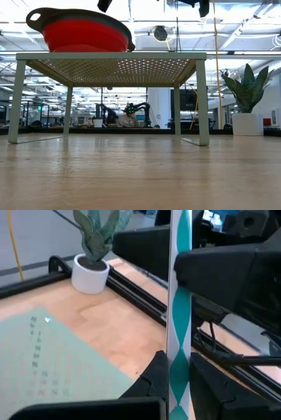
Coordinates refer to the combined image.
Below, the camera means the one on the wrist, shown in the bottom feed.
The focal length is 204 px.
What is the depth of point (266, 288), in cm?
10.2
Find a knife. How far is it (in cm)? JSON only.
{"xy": [177, 304], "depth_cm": 8.9}
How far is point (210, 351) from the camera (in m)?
0.571
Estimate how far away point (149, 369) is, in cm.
8.3
